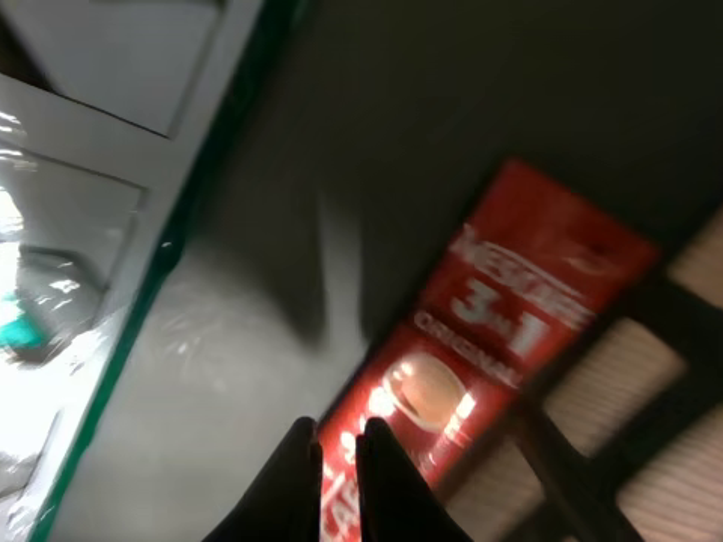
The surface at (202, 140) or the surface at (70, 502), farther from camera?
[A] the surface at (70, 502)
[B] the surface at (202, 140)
[A] the surface at (70, 502)
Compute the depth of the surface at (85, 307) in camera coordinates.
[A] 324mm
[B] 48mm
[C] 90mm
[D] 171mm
[C] 90mm
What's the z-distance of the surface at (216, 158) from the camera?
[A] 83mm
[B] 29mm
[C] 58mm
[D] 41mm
[A] 83mm
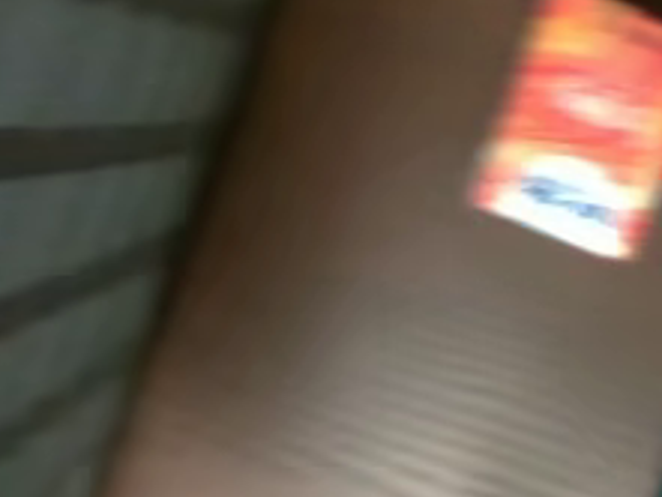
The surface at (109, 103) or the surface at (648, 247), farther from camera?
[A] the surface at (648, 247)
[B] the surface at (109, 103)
[A] the surface at (648, 247)
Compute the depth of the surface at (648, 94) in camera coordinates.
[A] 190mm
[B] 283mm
[B] 283mm
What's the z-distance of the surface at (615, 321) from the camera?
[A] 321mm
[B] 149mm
[A] 321mm
